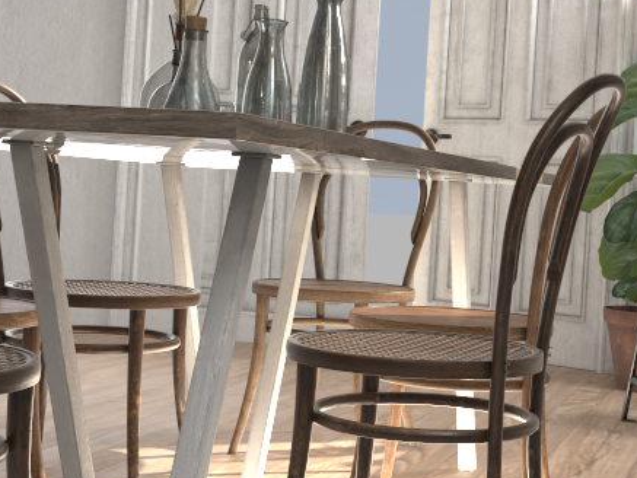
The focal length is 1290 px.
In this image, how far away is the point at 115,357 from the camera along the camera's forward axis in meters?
5.21

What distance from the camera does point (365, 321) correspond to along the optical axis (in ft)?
8.70

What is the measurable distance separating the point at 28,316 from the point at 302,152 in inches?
36.2

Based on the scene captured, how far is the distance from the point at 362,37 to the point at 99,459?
9.68 feet

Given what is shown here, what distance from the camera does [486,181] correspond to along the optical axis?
3.23m

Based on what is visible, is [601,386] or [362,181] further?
[362,181]

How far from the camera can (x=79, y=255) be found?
6.25 metres

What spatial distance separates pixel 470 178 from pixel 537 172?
0.99 meters

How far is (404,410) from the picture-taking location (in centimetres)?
363

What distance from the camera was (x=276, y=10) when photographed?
5.91m

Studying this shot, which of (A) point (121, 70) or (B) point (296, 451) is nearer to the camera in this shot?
(B) point (296, 451)

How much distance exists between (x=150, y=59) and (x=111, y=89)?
0.80 ft

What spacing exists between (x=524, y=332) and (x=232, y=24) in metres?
3.71

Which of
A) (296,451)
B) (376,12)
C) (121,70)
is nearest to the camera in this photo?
(296,451)

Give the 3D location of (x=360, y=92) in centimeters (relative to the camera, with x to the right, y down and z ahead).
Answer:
(19, -66, 578)

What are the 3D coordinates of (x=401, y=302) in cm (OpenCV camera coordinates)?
(22, 17, 338)

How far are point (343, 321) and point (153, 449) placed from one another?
0.64 meters

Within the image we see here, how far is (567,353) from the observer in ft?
18.1

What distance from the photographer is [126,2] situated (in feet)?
20.2

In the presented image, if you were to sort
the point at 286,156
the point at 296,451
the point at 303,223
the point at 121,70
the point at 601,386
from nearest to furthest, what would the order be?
the point at 286,156 < the point at 296,451 < the point at 303,223 < the point at 601,386 < the point at 121,70

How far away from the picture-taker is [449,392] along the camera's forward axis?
4.67 meters

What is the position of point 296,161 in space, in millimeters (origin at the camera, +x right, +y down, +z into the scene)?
(-36, -135, 2242)

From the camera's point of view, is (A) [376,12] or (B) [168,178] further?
(A) [376,12]
